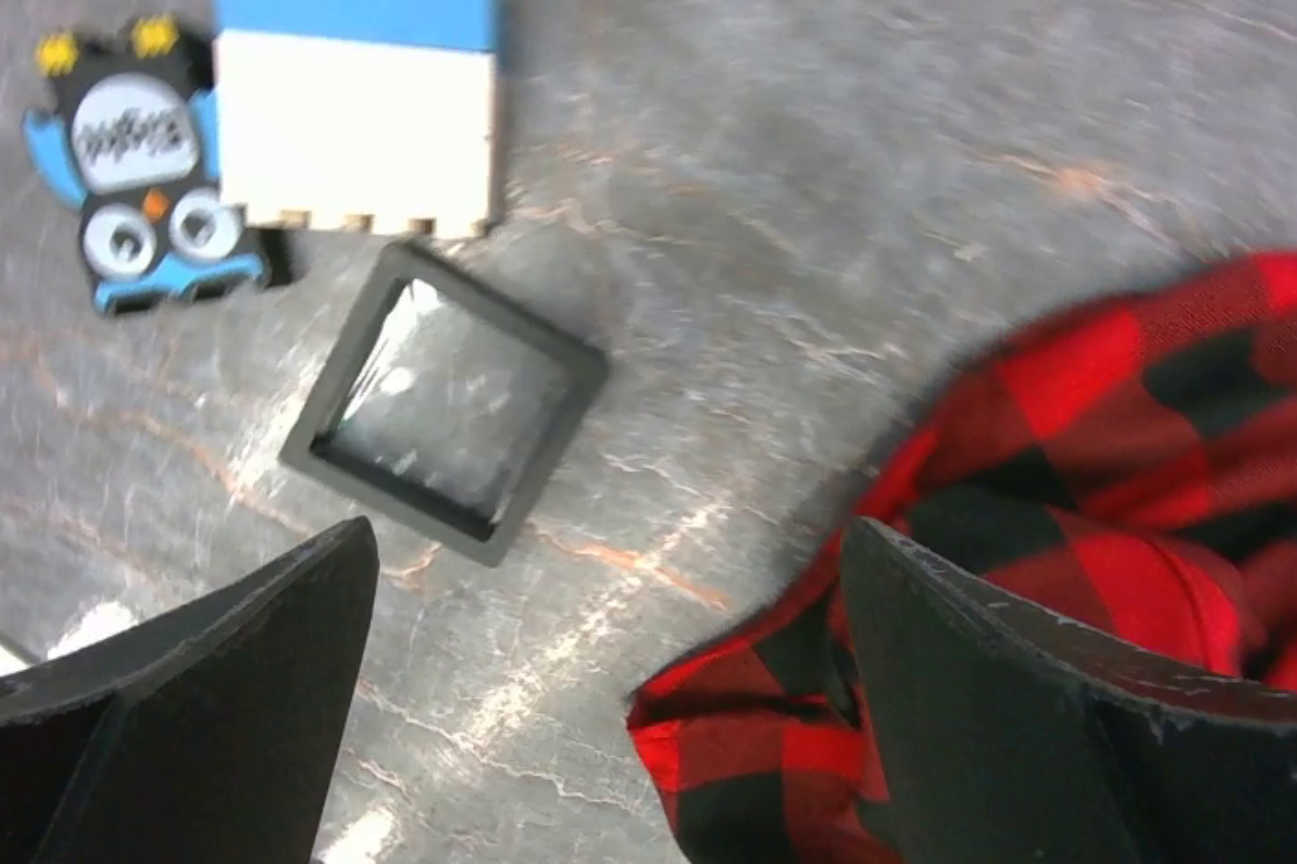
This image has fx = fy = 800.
Input: Do you know how wide the black frame case @ (430, 512) is (inches)? Leave out the unit.
Output: 2.7
Input: At what distance from the camera does the black frame case @ (430, 512) appear (inches)? Leave out the unit.
Output: 9.3
Input: Give me the range from the camera to the garment @ (1138, 468). In inches, please. Leave out the unit.
Output: 9.4
